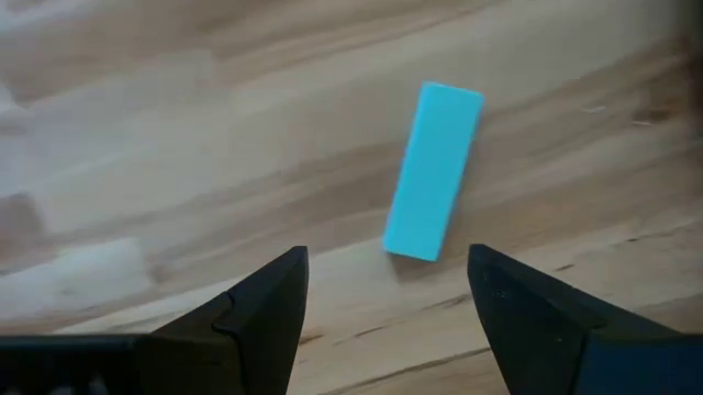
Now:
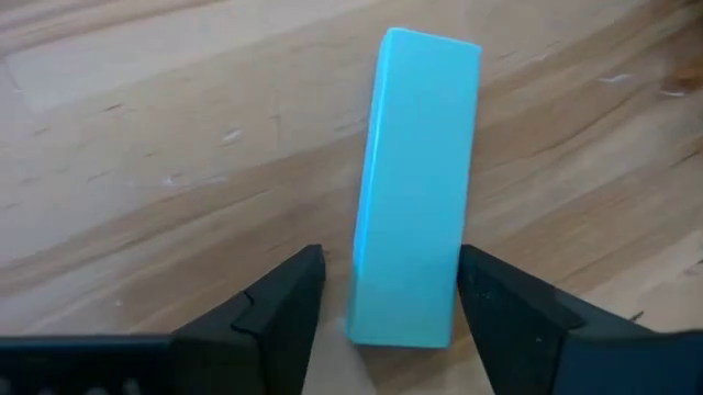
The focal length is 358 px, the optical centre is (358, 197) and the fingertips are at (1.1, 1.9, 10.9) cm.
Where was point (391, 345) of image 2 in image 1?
[404, 253]
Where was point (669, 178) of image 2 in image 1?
[626, 180]
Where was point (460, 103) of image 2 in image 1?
[465, 131]
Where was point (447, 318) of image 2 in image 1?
[438, 246]
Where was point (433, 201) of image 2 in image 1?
[440, 184]
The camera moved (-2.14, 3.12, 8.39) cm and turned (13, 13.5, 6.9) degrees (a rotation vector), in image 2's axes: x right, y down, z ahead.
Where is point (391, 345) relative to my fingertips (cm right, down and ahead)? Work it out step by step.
Match in image 1: (404, 253)
Lens distortion: small
With the camera's turn undone = (404, 253) rotated by (-13, -13.5, -6.9) degrees = (331, 339)
Parallax in x = 331 - 391 = -60 px
Pixels from centre = 331 - 358 = -27 px
Depth = (focal length · move right - pixels from centre · move ahead) / parallax = (358 · (-2.14) - (-27) · 8.39) / (-60) = (-766.12 - (-226.53)) / (-60) = -539.59 / (-60) = 9.0 cm
Right of the camera = (x - centre x) · depth / focal length = (391 - 358) · 9.0 / 358 = 0.8 cm
Down from the camera = (y - centre y) · depth / focal length = (345 - 197) · 9.0 / 358 = 3.7 cm
Offset = (right, down, depth) - fingertips = (0.8, 3.7, 9.0) - (1.1, 1.9, 10.9) = (-0.3, 1.8, -1.9) cm
Between the fingers? maybe
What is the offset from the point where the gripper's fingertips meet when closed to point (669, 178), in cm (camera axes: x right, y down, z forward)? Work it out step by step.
Match in image 1: (626, 180)
Lens distortion: small
With the camera's turn undone = (626, 180) rotated by (-13, -13.5, -6.9) degrees = (515, 235)
Parallax in x = 515 - 669 = -154 px
Pixels from centre = 515 - 358 = 157 px
Depth = (focal length · move right - pixels from centre · move ahead) / parallax = (358 · (-2.14) - 157 · 8.39) / (-154) = (-766.12 - 1317.23) / (-154) = -2083.35 / (-154) = 13.5 cm
Right of the camera ≈ 11.9 cm
Down from the camera ≈ -0.7 cm
Offset = (right, down, depth) - fingertips = (11.9, -0.7, 13.5) - (1.1, 1.9, 10.9) = (10.8, -2.6, 2.6) cm
Between the fingers? no
